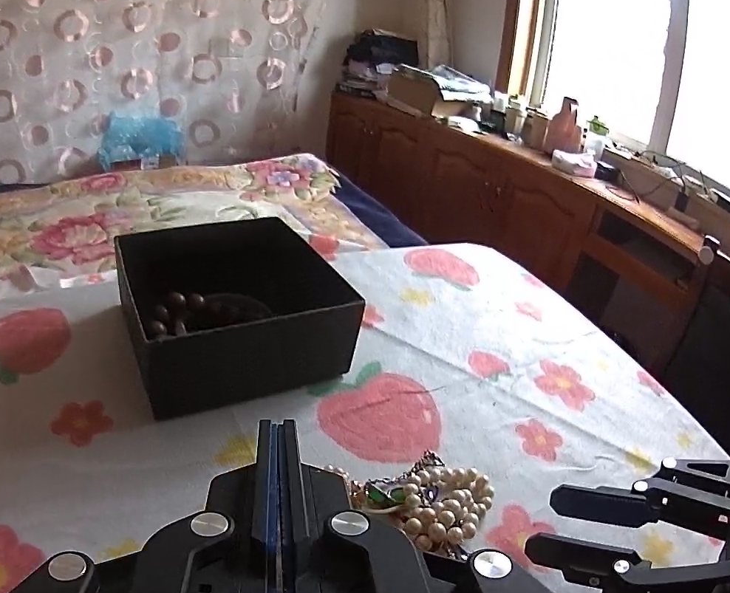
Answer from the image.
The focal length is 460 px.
**Which of the surface at x=335, y=344 and the surface at x=568, y=236 is the camera farther from?**
the surface at x=568, y=236

**Which of the surface at x=318, y=32 and the surface at x=131, y=65 is the camera farther from?**
the surface at x=318, y=32

**depth of the surface at x=436, y=113
No need to be exact.**
1.7 meters

**How far is the surface at x=568, y=236 away from the surface at x=131, y=65? No need to be exact.**
1.9 meters

**Camera-to-surface at x=616, y=82 range? No need to be exact.**
1.5 meters

**The surface at x=106, y=128 is how far from the camera? No need to be exact.**
1.7 meters

**Length of the straight line joining the surface at x=616, y=82 and the surface at x=318, y=32? No need to be exact.**
1.4 meters

